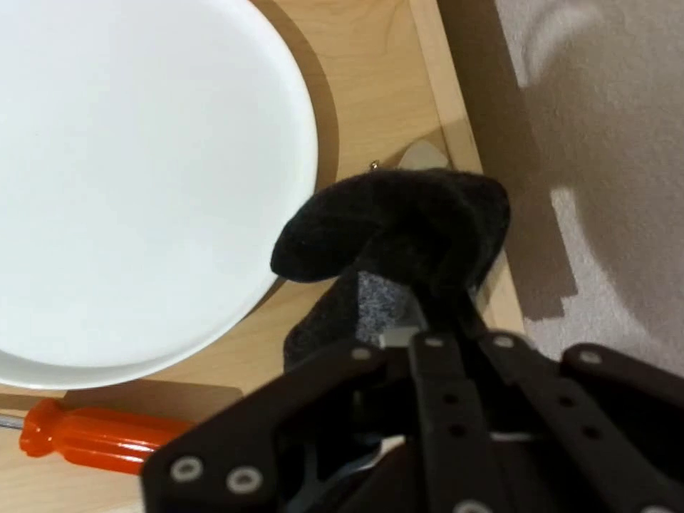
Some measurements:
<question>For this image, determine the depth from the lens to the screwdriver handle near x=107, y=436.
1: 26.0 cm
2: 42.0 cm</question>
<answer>1</answer>
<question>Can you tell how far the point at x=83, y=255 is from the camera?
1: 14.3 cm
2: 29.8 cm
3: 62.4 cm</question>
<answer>2</answer>
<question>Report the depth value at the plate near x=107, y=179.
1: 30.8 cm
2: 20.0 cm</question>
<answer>1</answer>
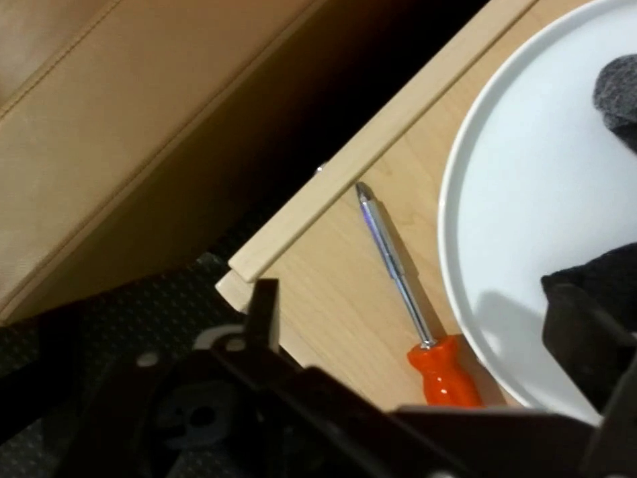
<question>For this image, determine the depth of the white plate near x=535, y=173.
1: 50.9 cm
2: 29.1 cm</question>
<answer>2</answer>
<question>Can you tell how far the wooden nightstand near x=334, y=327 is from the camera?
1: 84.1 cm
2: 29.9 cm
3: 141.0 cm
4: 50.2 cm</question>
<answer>2</answer>
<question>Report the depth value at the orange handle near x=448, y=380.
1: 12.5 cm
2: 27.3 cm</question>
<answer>2</answer>
